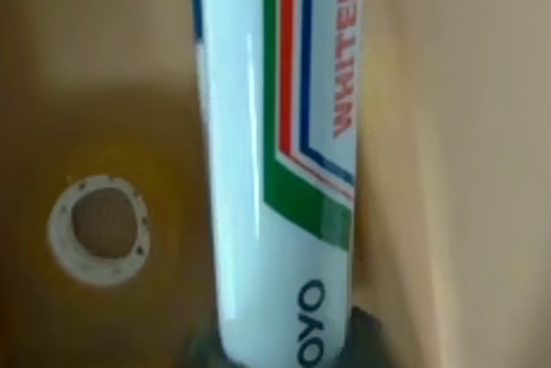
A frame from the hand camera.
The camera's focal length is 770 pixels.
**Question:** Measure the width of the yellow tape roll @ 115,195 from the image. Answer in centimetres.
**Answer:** Something like 5.0 cm.

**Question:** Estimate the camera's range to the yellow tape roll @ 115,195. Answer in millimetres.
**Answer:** I'd say 265 mm.

